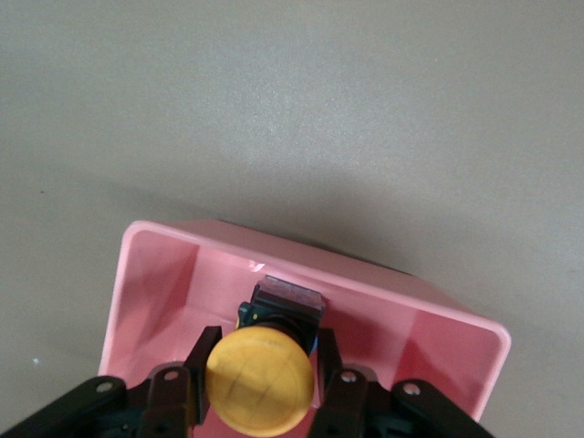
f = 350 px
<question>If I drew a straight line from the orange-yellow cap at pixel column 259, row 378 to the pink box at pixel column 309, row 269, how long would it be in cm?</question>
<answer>4.3 centimetres</answer>
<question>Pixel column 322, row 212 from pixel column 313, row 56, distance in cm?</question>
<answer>8.1 centimetres</answer>
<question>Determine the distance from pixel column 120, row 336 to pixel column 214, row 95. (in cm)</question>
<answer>12.6 centimetres</answer>
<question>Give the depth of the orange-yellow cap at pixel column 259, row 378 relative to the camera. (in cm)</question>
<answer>12.0 centimetres</answer>
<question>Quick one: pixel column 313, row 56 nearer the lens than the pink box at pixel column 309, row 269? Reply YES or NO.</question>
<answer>NO</answer>
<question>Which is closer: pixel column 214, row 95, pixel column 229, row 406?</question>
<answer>pixel column 229, row 406</answer>
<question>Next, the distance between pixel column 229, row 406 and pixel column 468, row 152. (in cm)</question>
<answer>16.4 centimetres</answer>
